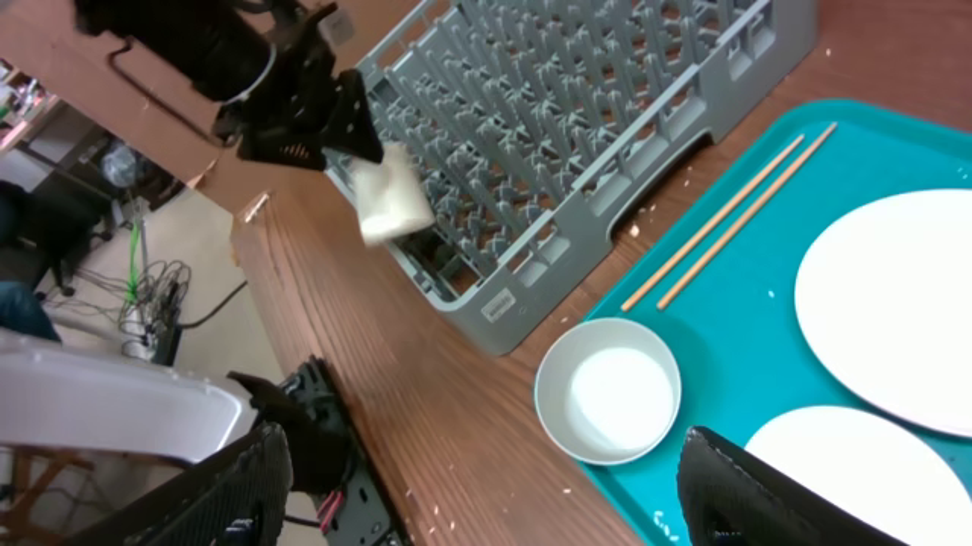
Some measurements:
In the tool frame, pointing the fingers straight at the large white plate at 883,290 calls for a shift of 30.7 cm right and 9.8 cm down.
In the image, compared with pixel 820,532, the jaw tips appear higher.
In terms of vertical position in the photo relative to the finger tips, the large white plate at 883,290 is further up.
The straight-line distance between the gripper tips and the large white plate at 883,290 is 41.8 cm.
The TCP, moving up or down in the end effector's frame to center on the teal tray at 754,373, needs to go 16.8 cm down.
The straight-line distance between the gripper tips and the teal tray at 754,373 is 37.5 cm.
